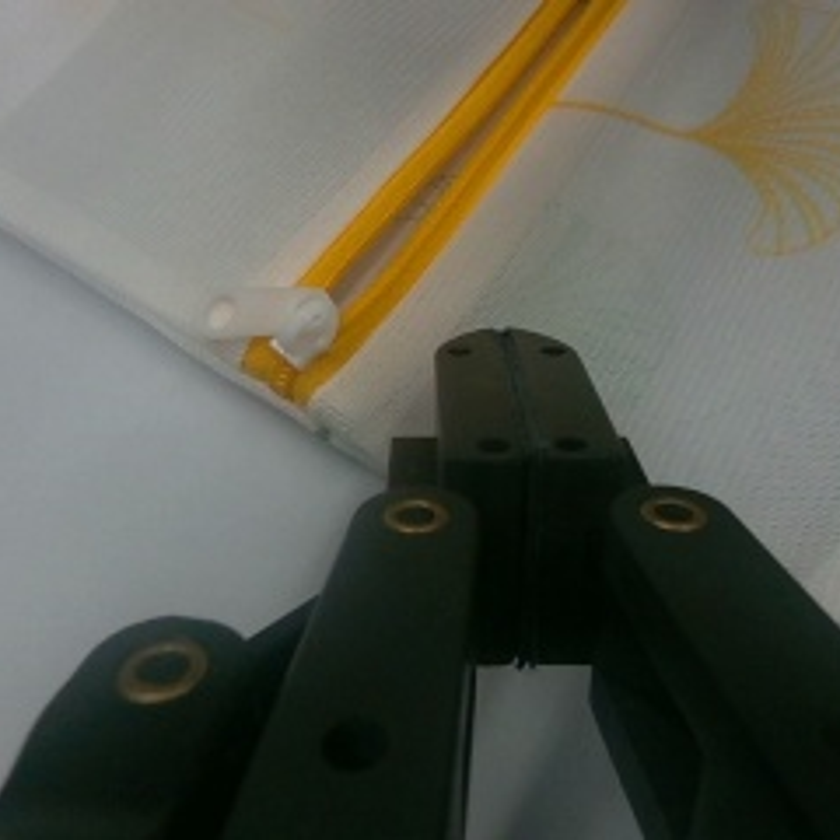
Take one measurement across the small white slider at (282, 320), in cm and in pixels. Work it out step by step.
Actual size ≈ 1.8 cm
Endpoints: (218, 298), (334, 338)
Size in the image = √((334 - 218)² + (338 - 298)²) = 123 px
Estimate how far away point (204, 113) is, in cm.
13.7
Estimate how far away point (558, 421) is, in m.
0.08
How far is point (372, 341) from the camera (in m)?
0.10
